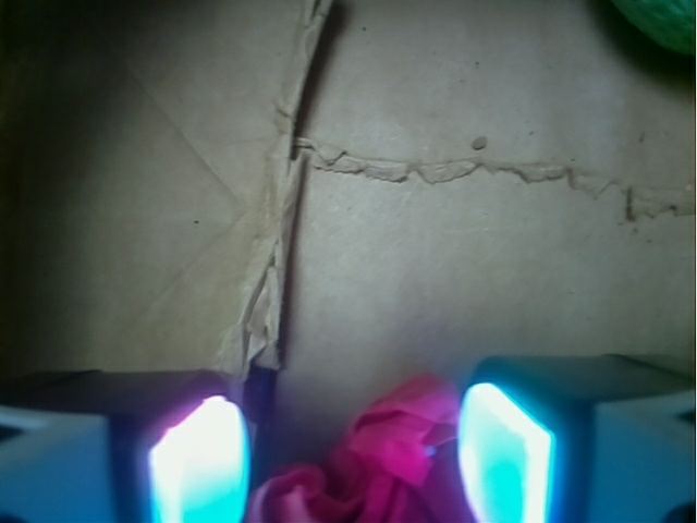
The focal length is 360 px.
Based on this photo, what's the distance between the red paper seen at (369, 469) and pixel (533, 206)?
Measured point to point, the red paper seen at (369, 469) and pixel (533, 206) are 0.073 m apart.
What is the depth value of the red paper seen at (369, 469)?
The distance from the camera to the red paper seen at (369, 469) is 0.086 m.
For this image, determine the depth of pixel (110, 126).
The range from the camera to pixel (110, 126) is 0.096 m.
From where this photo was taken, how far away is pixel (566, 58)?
Along the camera's viewing axis, pixel (566, 58) is 0.077 m out.
